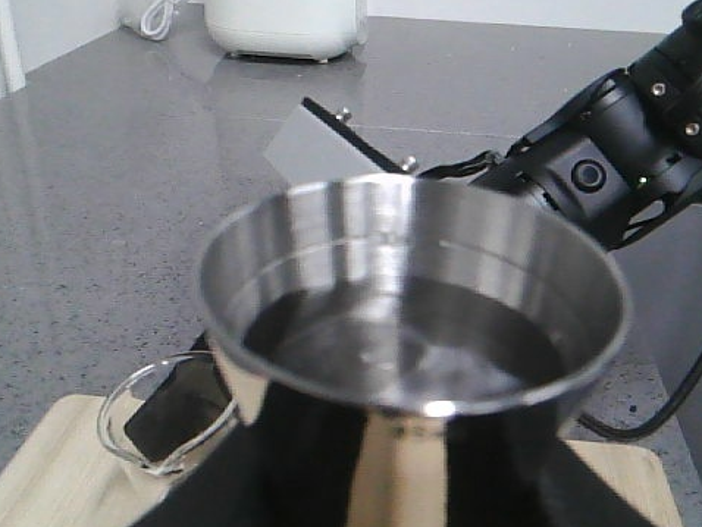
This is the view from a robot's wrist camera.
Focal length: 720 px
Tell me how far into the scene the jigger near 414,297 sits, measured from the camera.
11.2 cm.
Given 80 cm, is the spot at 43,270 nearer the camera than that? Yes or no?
Yes.
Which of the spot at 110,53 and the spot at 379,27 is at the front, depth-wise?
The spot at 110,53.
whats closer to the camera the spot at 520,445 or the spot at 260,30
The spot at 520,445.
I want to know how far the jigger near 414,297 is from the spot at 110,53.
87.6 cm.
